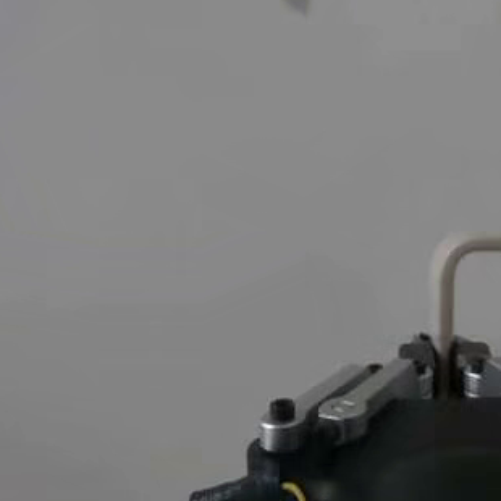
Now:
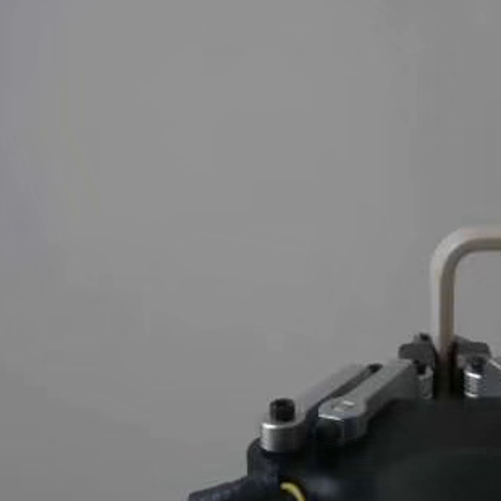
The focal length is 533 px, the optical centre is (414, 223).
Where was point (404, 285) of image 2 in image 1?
[87, 147]
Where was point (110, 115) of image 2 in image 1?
out of view
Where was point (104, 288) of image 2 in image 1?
out of view
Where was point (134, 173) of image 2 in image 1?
out of view
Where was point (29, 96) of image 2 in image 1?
out of view
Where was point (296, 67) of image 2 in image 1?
out of view
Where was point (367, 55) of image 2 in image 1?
out of view
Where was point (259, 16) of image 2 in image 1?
out of view
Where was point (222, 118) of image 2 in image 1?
out of view
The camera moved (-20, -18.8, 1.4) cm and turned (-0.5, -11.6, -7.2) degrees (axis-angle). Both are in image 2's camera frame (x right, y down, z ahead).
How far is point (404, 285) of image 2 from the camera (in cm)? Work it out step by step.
Match in image 1: (87, 147)
Lens distortion: small
Corrected for the turn = (87, 147) rotated by (0.5, 11.6, 7.2) degrees = (231, 119)
Shift in x = 231 - 404 = -173 px
Pixels from centre = 231 - 414 = -183 px
Depth = (focal length * move right - pixels from centre * move ahead) / shift = (533 * (-20) - (-183) * 1.4) / (-173) = (-10660 - (-256.2)) / (-173) = -10403.8 / (-173) = 60.1 cm
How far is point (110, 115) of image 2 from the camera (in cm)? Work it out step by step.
Match in image 1: out of view, so can't triangulate
Estimated depth: about 61.1 cm
